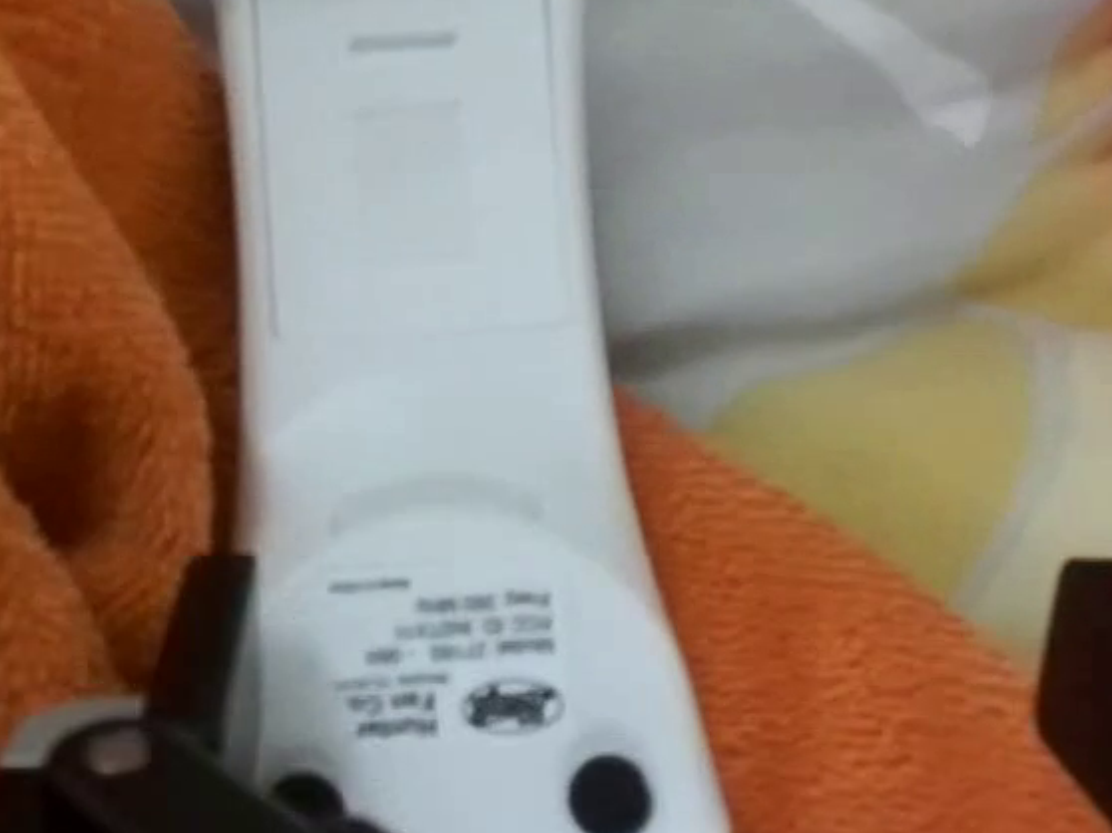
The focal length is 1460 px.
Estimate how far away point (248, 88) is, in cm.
18.1
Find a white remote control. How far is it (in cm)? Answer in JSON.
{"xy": [479, 700], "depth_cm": 15.8}
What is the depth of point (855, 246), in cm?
20.4
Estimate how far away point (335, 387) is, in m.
0.172
